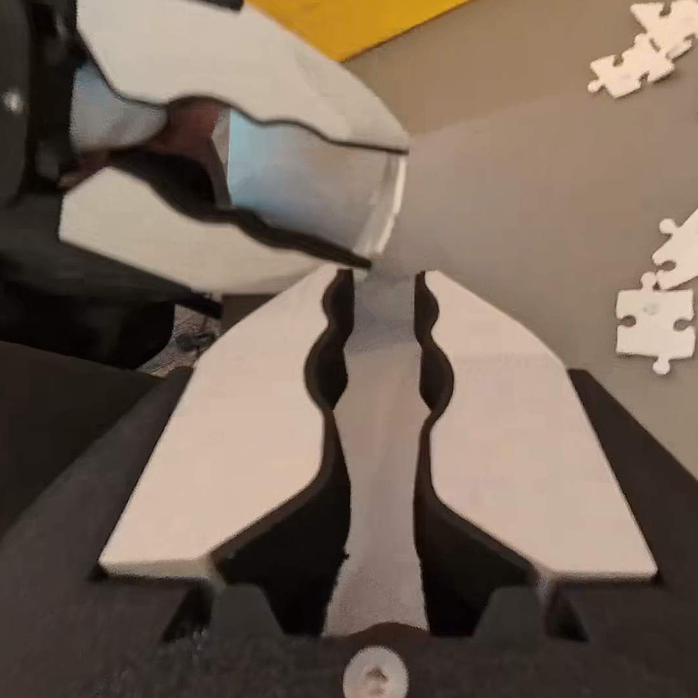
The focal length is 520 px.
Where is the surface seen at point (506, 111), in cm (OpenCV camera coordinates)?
(8.9, -13.4, 28.0)

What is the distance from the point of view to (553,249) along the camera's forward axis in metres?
0.237

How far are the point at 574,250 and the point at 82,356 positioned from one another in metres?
0.336

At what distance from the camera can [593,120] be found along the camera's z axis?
24.4cm

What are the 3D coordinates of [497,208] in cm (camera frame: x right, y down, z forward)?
(7.9, -7.4, 26.5)

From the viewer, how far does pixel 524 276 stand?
0.796 feet

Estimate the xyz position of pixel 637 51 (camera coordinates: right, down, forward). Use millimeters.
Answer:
(140, -144, 235)

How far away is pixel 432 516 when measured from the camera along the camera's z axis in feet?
0.232

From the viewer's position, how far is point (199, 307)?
624 millimetres

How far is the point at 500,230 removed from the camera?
0.260 m

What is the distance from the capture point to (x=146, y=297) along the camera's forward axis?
405 mm

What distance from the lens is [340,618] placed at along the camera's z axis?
252 millimetres

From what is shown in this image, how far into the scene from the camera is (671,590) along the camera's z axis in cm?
6.0
